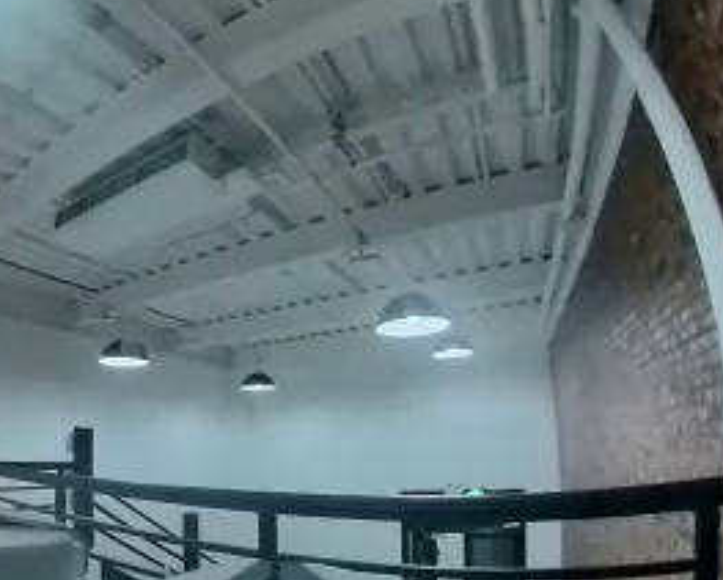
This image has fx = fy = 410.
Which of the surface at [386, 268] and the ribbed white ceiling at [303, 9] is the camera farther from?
surface at [386, 268]

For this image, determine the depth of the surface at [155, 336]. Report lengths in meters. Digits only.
5.72

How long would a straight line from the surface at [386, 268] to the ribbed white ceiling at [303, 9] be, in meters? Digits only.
3.38

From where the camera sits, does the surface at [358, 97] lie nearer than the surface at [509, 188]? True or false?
true

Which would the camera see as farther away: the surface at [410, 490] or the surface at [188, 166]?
surface at [410, 490]

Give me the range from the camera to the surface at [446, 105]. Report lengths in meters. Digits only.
2.13

